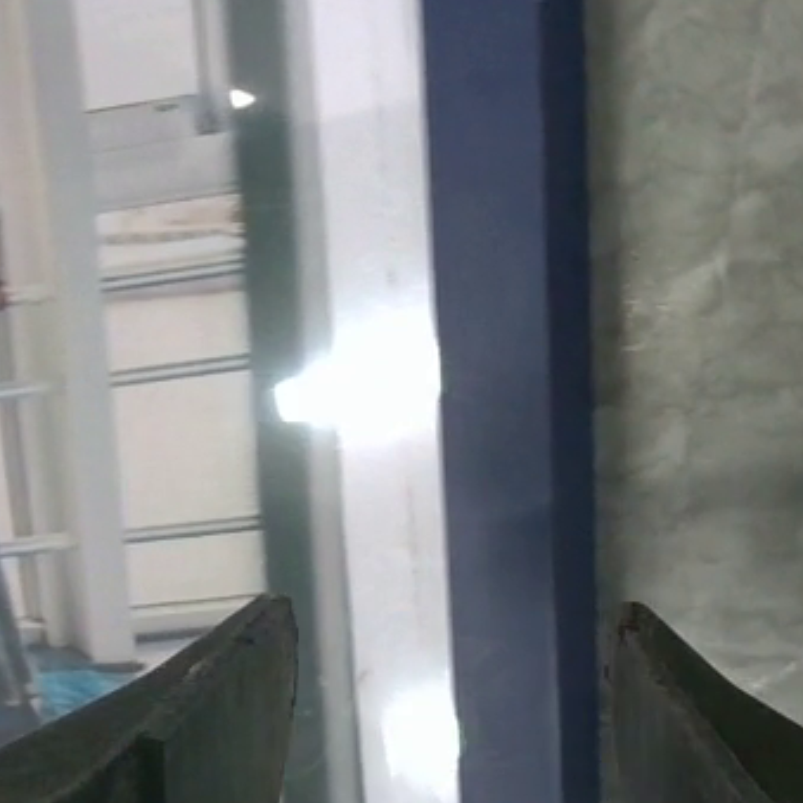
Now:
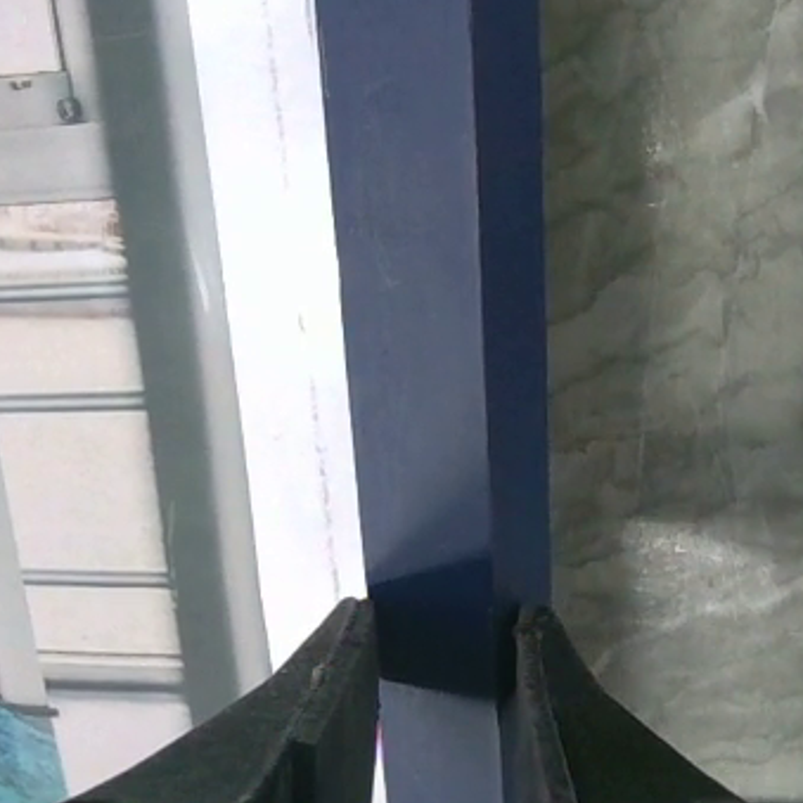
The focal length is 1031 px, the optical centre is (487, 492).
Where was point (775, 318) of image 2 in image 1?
[730, 451]
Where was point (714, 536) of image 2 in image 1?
hidden
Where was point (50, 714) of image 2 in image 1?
hidden
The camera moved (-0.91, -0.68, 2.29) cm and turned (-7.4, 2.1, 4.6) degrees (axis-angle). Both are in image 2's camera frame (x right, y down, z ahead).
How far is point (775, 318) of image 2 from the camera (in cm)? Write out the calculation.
In image 1: (730, 451)
Lens distortion: small
With the camera's turn undone = (730, 451) rotated by (7.4, -2.1, -4.6) degrees = (684, 299)
Shift in x = 684 - 775 = -91 px
Pixels from centre = 684 - 487 = 197 px
Depth = (focal length × move right - pixels from centre × move ahead) / shift = (1031 × (-0.91) - 197 × 2.29) / (-91) = (-938.21 - 451.13) / (-91) = -1389.34 / (-91) = 15.3 cm
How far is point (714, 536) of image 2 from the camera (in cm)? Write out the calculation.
In image 1: hidden, so can't triangulate
Depth by eye ≈ 16.5 cm
